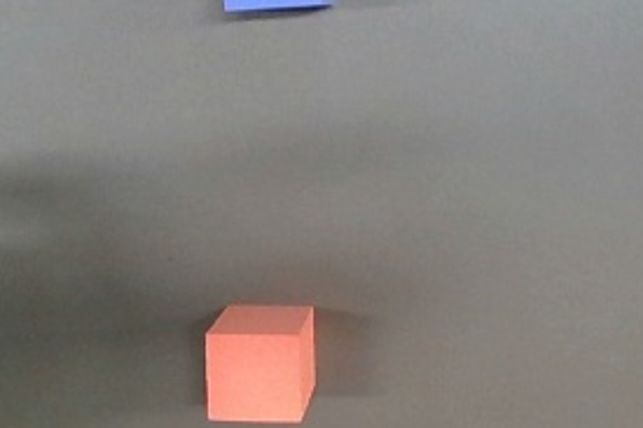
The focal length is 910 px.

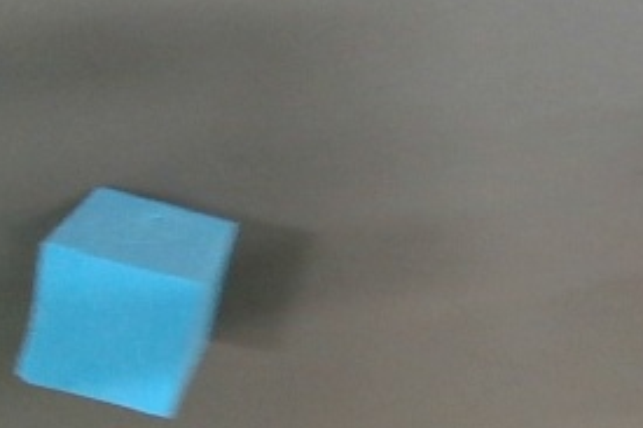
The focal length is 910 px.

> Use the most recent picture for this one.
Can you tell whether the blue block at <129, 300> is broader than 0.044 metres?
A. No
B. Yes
B. Yes
